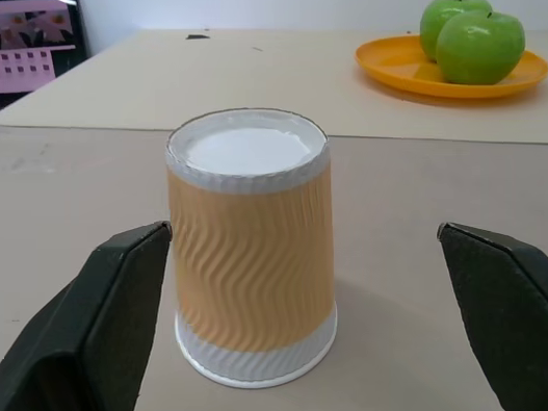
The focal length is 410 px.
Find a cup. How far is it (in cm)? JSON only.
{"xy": [248, 170], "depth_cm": 12.8}
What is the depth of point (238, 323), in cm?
14.5
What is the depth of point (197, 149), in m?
0.141
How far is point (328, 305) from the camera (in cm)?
16.5
